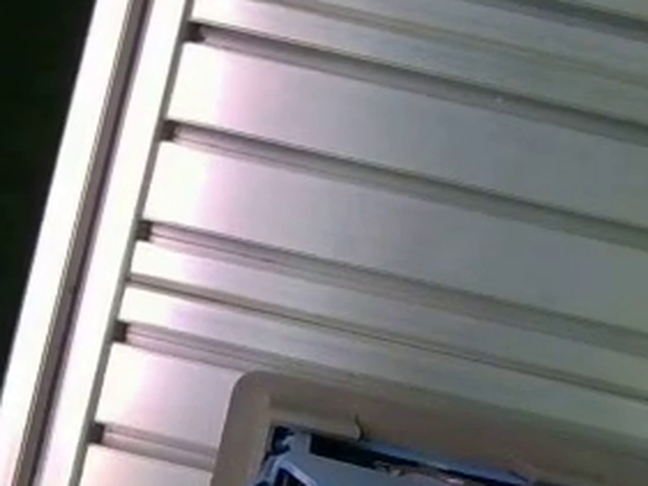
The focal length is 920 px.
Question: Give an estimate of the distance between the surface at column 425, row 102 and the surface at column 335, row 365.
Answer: Approx. 10.7 cm.

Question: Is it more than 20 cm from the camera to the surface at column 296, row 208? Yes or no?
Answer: Yes.

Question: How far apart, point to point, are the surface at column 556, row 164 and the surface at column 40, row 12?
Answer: Approx. 99.3 cm.

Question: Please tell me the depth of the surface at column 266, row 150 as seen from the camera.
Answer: Approx. 35.6 cm.

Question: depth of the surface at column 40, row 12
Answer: Approx. 119.5 cm.

